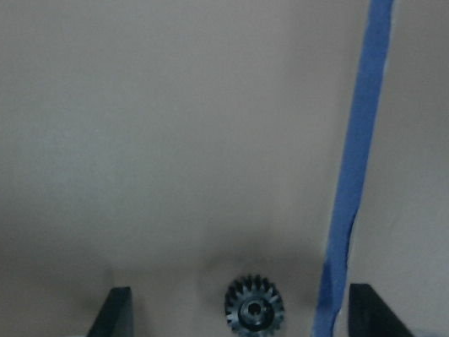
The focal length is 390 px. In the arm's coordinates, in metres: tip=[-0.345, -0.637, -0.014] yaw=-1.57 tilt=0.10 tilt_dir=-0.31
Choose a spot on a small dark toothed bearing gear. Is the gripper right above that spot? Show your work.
Small dark toothed bearing gear: pixel (253, 303)
Where the gripper would land: (238, 297)
Gap right in the picture ≈ 0.004 m
Gap up in the picture ≈ 0.002 m
Picture right, in the arm's axes = (cos(yaw), sin(yaw)) = (cos(-1.57), sin(-1.57)) = (0.001, -1.000)
Picture up, in the arm's axes = (-sin(yaw), cos(yaw)) = (1.000, 0.001)
Move = gap right * picture right + gap up * picture up = 0.004 * (0.001, -1.000) + 0.002 * (1.000, 0.001) = (0.002, -0.004) m
New position = tip + move = (-0.345, -0.637) + (0.002, -0.004) = (-0.343, -0.641) m
Length of the move = sqrt(0.002^2 + (-0.004)^2) = 0.004 m
Lined up (within 0.02 m)? 0.004 < 0.02, so yes
